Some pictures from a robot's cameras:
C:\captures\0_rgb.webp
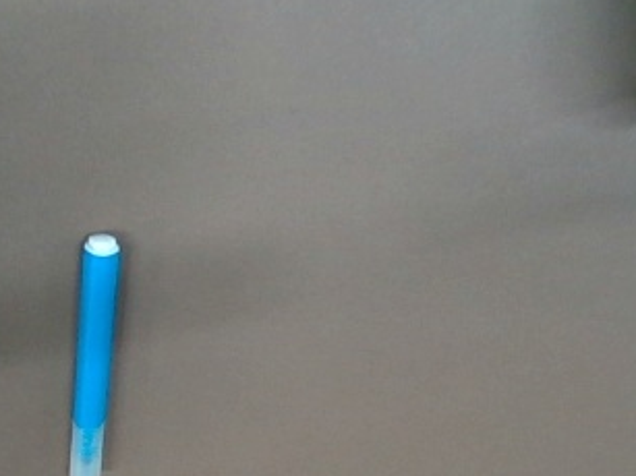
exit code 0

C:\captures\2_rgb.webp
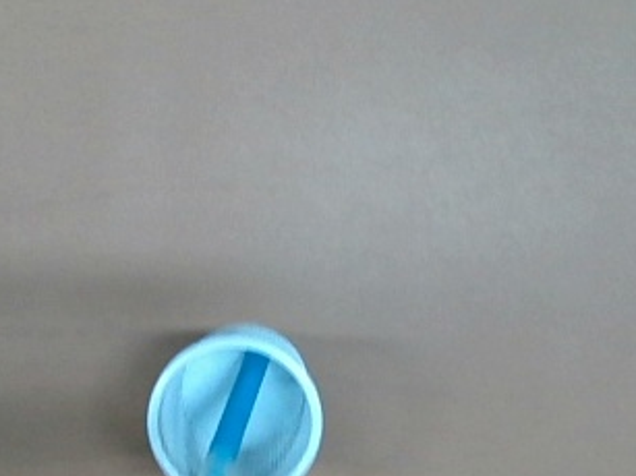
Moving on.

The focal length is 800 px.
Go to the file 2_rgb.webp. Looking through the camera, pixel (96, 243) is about 49.6cm away.
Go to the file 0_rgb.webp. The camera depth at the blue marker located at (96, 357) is 36.5cm.
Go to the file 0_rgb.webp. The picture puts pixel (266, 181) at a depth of 36.4cm.
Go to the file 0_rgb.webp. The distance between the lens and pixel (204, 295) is 37.9cm.
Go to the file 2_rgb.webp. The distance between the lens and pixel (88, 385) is 49.7cm.
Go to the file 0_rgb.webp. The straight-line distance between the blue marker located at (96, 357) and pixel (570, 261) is 23.4cm.
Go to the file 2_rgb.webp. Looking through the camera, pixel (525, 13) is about 50.7cm away.
